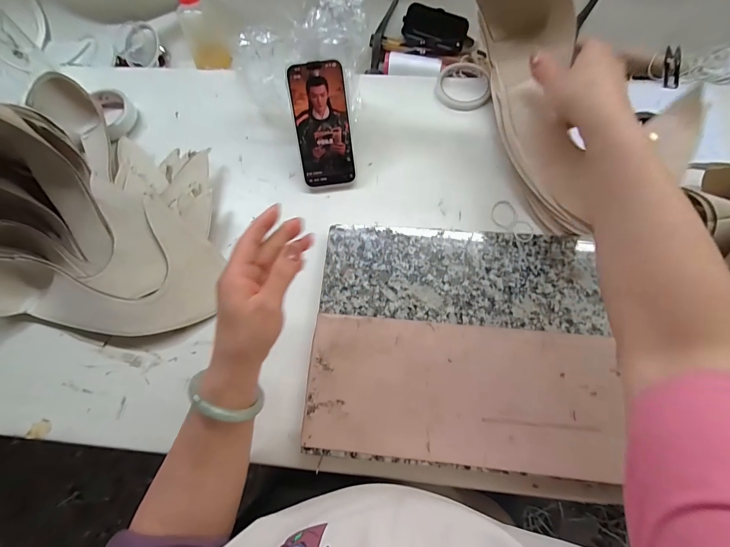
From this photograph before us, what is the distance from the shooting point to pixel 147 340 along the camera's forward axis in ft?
1.408

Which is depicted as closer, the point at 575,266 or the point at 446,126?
the point at 575,266

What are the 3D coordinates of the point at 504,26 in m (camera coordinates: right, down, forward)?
(0.171, -0.303, 0.405)

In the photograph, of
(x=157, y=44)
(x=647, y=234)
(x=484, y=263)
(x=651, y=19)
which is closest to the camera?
(x=647, y=234)

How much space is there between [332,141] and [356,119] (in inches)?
3.41

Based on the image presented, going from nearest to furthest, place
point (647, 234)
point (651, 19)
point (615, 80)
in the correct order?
1. point (647, 234)
2. point (615, 80)
3. point (651, 19)

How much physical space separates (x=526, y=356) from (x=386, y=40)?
1.840 ft

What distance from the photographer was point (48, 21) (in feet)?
2.272

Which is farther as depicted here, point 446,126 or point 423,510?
point 446,126

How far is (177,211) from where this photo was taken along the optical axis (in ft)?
1.484

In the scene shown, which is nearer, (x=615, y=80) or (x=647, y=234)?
(x=647, y=234)

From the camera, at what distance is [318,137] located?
47.1cm

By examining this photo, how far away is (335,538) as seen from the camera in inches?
9.71

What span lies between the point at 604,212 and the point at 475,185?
0.210 meters

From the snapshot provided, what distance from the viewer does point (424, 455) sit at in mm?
351

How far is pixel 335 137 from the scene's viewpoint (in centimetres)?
47.1

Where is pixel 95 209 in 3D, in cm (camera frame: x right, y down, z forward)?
(-34.7, -8.2, 42.7)

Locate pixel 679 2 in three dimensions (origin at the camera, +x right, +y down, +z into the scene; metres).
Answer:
(0.484, -0.417, 0.510)

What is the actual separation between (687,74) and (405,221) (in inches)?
21.19

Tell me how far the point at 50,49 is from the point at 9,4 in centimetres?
8.5

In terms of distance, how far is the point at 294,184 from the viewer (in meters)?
0.510

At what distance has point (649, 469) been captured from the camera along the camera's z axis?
0.204 meters

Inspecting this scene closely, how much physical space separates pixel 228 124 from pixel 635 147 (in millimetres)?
560
